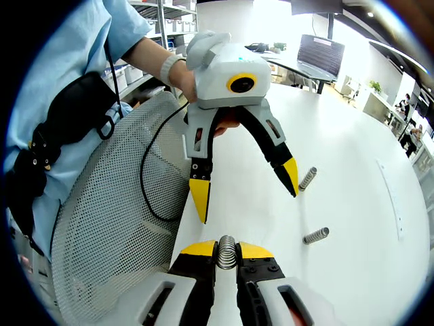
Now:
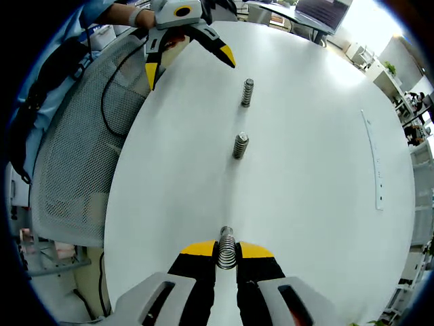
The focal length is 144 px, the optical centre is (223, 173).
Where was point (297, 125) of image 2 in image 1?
[339, 198]
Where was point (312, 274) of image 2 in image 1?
[359, 308]
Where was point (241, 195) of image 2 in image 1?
[310, 273]
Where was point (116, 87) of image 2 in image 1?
[156, 158]
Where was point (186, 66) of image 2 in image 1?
[229, 140]
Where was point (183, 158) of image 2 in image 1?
hidden
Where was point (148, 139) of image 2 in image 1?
[210, 232]
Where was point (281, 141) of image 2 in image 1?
[332, 218]
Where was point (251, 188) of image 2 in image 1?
[317, 265]
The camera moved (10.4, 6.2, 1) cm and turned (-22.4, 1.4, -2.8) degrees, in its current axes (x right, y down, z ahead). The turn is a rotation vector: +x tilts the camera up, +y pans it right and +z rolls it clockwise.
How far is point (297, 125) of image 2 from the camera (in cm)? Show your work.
Match in image 1: (339, 198)
Lens distortion: too large to triangulate
Depth by eye ~ 23.1 cm
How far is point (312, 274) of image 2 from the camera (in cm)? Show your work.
Match in image 1: (359, 308)
Lens distortion: too large to triangulate
Depth by eye ~ 16.7 cm
